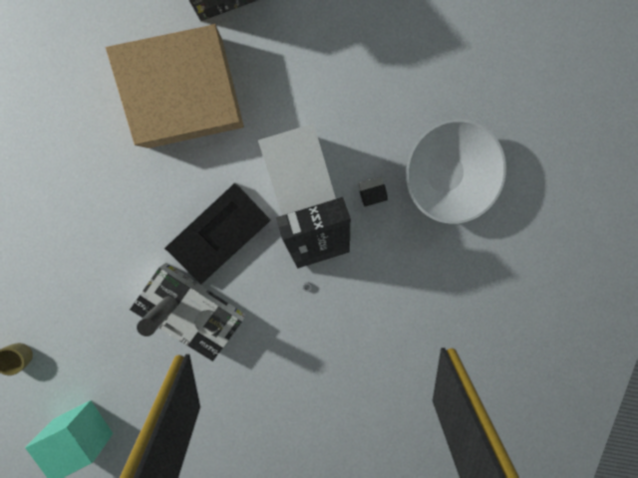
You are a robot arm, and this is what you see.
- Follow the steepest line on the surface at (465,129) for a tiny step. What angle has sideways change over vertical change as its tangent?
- about 42°
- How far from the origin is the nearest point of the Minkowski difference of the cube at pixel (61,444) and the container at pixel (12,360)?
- about 67 mm
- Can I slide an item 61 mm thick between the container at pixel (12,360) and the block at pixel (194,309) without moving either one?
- yes
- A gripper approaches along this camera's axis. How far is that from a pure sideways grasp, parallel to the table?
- about 80°
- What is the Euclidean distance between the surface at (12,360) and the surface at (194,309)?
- about 213 mm
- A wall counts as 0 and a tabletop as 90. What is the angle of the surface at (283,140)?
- about 90°
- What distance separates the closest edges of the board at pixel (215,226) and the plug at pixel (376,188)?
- about 101 mm
